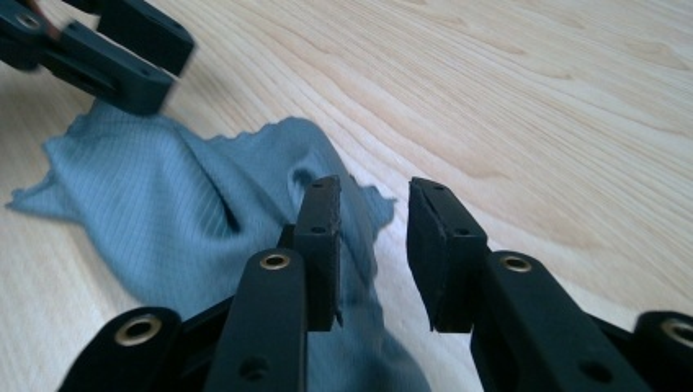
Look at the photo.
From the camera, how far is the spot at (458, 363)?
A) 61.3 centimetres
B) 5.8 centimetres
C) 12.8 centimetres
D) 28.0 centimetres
C)
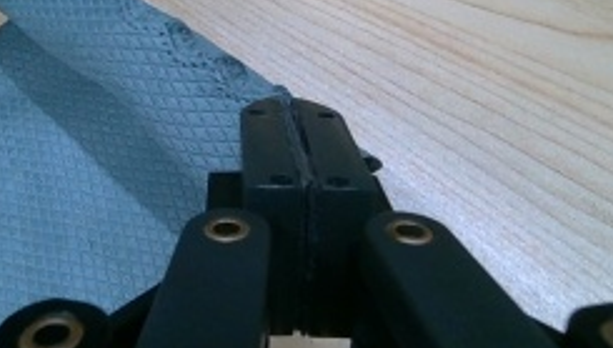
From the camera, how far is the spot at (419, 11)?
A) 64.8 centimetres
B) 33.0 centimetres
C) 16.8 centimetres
C)
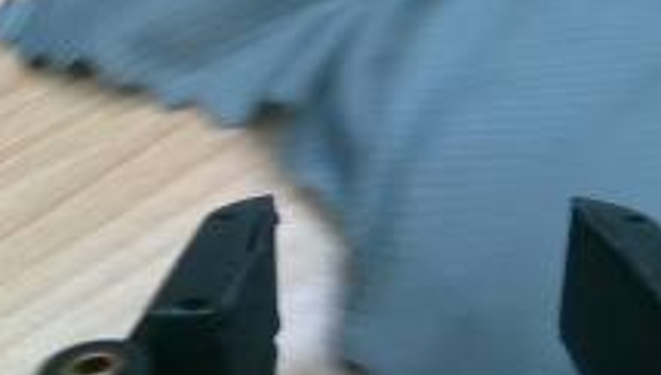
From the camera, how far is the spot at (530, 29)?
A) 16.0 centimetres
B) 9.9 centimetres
A)
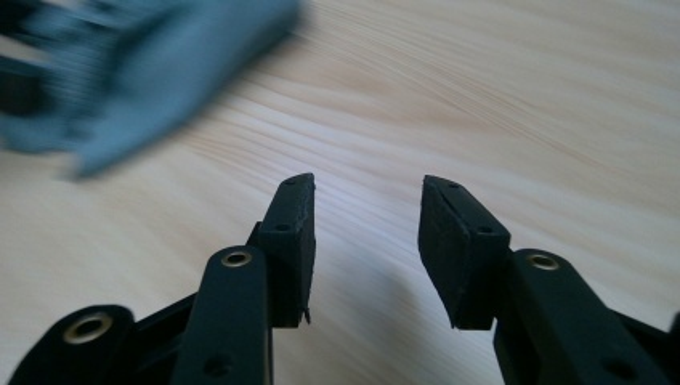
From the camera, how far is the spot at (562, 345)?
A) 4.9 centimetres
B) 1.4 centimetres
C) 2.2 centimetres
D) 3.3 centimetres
A)
